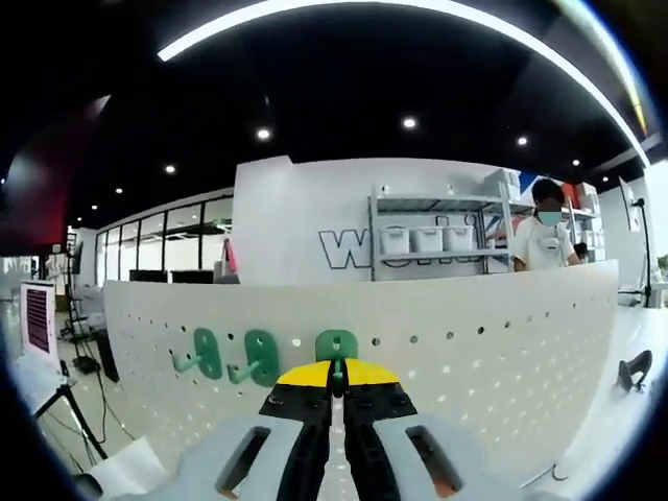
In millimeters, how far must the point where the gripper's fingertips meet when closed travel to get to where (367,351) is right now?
10

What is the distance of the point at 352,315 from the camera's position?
0.439 feet

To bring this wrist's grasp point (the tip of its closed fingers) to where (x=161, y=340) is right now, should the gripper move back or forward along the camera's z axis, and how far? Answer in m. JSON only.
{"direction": "forward", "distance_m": 0.022}

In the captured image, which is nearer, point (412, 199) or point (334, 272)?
point (412, 199)

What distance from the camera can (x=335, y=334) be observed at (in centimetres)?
12.7

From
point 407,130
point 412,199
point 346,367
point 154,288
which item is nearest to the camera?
point 346,367

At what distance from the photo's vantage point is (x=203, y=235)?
3.263 meters

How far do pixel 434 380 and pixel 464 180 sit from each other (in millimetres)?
3135

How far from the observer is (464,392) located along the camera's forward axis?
12.3cm

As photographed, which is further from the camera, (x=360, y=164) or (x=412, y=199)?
(x=360, y=164)

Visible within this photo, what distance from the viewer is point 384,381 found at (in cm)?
8.2

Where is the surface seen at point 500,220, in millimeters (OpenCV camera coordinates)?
(2196, -509, 2353)

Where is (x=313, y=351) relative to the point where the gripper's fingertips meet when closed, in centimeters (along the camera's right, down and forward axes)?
(-2.7, 0.5, 0.7)

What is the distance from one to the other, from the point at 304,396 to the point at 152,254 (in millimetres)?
4947

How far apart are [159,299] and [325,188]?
264.2 centimetres

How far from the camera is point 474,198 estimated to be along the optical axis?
200.3 centimetres

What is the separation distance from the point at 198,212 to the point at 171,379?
13.218 ft

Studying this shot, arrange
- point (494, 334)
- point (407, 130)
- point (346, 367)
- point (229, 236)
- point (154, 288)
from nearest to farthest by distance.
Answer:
point (346, 367) < point (494, 334) < point (154, 288) < point (407, 130) < point (229, 236)

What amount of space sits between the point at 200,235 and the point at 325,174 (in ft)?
7.767

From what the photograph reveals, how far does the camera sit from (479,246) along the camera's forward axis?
2424 mm

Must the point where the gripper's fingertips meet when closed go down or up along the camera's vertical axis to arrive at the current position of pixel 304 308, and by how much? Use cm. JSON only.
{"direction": "up", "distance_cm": 2.4}

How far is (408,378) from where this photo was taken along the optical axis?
0.128 meters

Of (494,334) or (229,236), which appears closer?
(494,334)

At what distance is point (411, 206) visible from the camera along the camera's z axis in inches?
88.40

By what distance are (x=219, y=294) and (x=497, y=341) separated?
8.17 inches

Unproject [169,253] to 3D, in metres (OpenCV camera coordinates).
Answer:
(-3.183, -0.103, 3.317)

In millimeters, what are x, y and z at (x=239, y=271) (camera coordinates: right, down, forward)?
(-1144, 157, 2412)
